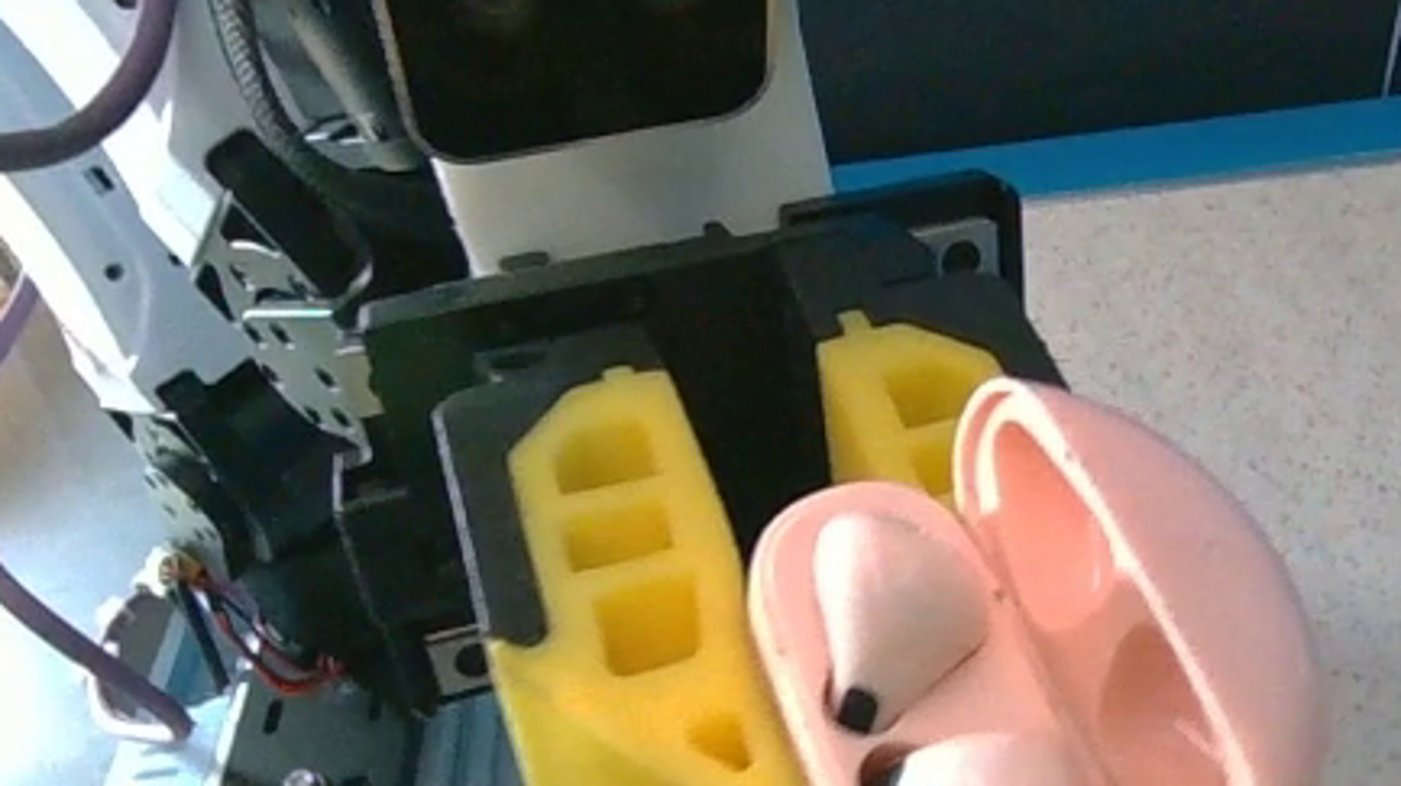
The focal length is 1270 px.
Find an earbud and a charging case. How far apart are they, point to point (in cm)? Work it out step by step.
Earbud: pixel (901, 593), depth: about 10.6 cm
Charging case: pixel (1147, 638), depth: about 10.0 cm
Difference across the image: about 1.9 cm
Depth difference = 10.6 - 10.0 = 0.6 cm
Straight-line distance = sqrt(difference across the image^2 + depth difference^2) = sqrt(1.9^2 + 0.6^2) = 2.0 cm
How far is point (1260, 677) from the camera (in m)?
0.094
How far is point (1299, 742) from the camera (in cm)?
9.3
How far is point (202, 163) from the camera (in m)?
0.272
